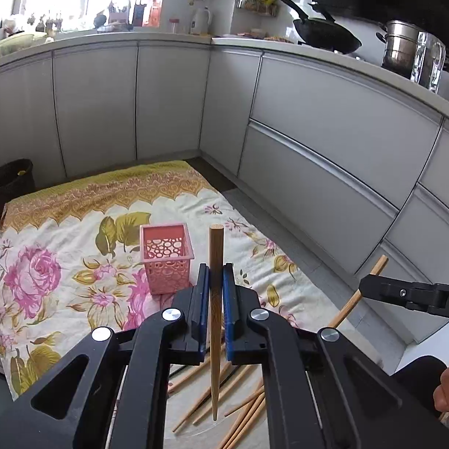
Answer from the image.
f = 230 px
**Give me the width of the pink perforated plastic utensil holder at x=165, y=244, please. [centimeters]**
7.3 cm

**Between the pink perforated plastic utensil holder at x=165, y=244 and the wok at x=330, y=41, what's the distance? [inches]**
40.1 in

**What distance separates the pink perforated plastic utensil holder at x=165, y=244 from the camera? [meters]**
0.378 m

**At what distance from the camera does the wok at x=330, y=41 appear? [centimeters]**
65.8 cm

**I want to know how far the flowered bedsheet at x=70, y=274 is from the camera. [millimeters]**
355 mm

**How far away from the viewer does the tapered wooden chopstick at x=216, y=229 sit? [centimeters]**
12.0 cm

